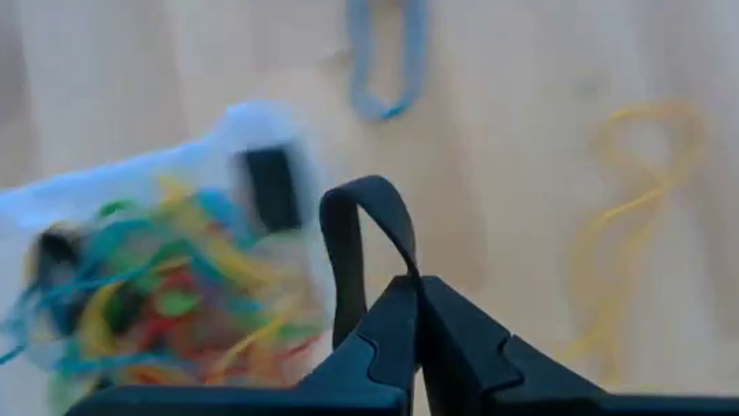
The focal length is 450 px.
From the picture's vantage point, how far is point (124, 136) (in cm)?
24.6

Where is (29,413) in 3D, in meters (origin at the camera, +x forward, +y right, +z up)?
(0.243, -0.194, -0.117)

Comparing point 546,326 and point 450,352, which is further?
point 546,326

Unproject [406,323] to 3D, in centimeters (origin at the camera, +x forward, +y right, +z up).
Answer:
(7.8, 0.7, -2.0)

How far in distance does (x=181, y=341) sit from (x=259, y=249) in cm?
5.7

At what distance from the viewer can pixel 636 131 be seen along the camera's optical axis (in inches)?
8.27

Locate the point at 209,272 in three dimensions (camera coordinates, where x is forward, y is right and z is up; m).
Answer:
(0.216, -0.079, -0.032)

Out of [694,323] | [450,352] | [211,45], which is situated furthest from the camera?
[211,45]

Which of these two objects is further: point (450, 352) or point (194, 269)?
point (194, 269)

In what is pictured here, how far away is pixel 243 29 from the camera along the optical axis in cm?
24.0

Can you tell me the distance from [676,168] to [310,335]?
0.192 metres

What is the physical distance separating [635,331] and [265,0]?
248mm

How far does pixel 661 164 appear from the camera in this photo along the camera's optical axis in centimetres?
20.8

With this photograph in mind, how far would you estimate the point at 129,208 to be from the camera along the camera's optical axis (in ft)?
0.781

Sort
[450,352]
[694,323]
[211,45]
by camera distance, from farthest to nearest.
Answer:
[211,45], [694,323], [450,352]

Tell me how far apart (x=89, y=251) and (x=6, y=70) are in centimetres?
13.4

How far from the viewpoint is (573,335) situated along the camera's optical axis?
0.682 feet

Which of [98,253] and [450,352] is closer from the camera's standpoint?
[450,352]

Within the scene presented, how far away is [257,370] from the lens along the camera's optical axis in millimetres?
211

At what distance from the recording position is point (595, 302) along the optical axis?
0.208 metres

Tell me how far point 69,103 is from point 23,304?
0.118m

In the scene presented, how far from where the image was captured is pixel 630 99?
0.693ft

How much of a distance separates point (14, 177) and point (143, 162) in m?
0.084
